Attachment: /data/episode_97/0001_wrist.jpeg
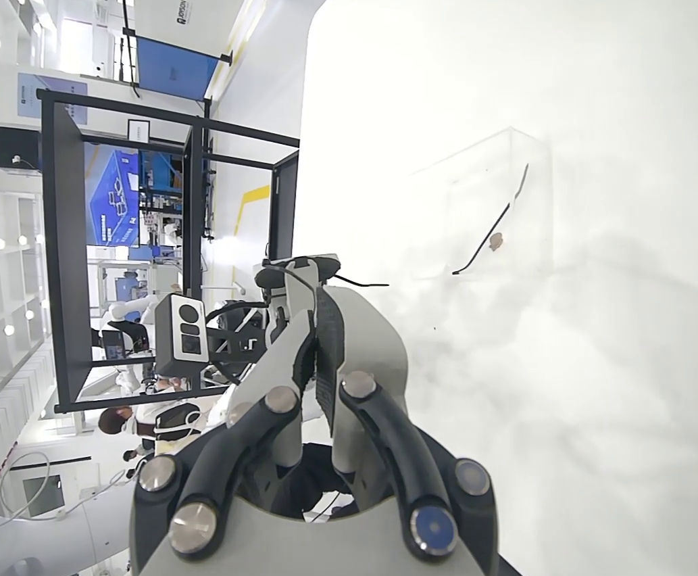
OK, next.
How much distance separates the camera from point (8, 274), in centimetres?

312.6 centimetres

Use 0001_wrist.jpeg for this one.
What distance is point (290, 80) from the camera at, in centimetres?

189.9 centimetres

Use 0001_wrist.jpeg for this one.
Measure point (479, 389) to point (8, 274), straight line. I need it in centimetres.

477.7 centimetres

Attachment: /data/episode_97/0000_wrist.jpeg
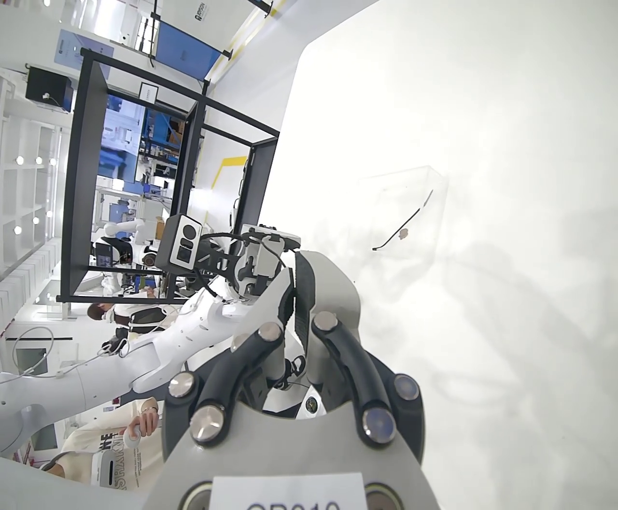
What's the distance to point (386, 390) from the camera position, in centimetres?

6.7 centimetres

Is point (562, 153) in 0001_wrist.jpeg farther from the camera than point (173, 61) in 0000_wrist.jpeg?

no

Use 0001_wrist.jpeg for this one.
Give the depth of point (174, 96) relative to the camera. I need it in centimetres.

316.9 centimetres

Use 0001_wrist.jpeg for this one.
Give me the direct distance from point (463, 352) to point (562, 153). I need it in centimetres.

17.1 centimetres

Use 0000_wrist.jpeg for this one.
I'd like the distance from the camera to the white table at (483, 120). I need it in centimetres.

22.7 centimetres

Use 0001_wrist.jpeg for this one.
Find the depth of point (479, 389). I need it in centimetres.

27.8 centimetres

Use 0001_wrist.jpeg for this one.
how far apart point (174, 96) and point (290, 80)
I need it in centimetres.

207.3 centimetres

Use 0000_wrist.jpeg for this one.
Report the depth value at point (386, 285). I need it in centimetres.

30.0 centimetres

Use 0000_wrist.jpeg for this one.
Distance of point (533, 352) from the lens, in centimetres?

17.8 centimetres

